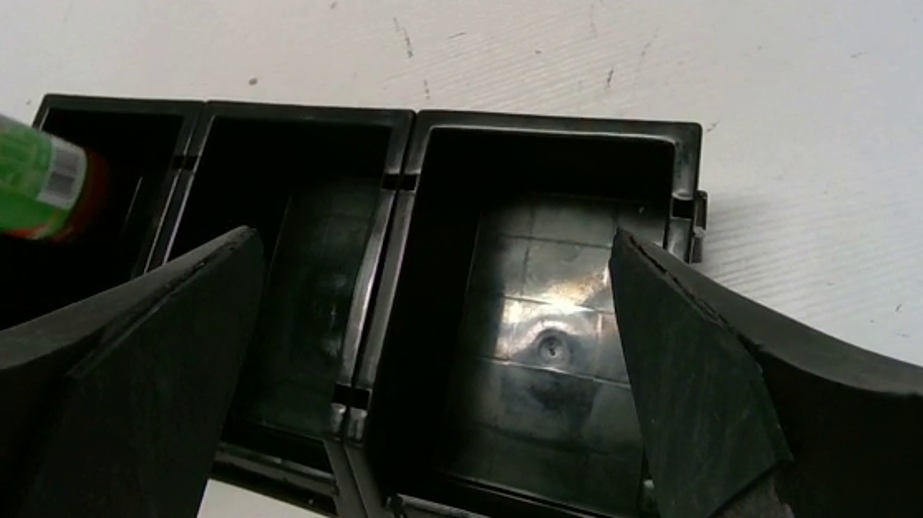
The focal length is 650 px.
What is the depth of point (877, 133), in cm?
29.9
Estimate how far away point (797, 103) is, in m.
0.315
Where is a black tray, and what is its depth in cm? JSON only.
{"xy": [299, 172], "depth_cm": 38.8}
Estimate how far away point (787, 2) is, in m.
0.335
